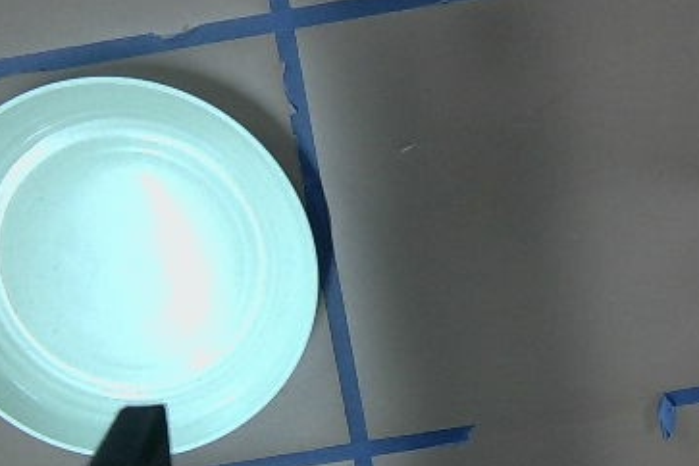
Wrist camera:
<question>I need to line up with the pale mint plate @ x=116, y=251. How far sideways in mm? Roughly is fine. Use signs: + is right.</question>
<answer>-151</answer>
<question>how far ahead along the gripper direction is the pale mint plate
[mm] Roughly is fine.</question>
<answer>298</answer>
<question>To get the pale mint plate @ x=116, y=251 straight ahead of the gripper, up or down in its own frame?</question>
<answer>down</answer>
